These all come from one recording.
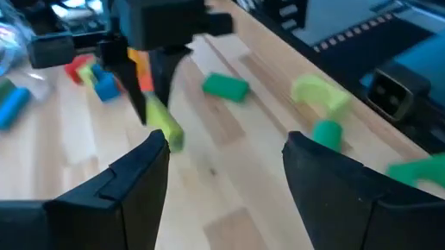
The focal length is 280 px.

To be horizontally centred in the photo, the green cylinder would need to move left.
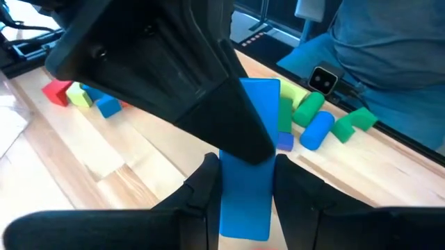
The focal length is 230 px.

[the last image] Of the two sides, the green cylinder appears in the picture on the right.
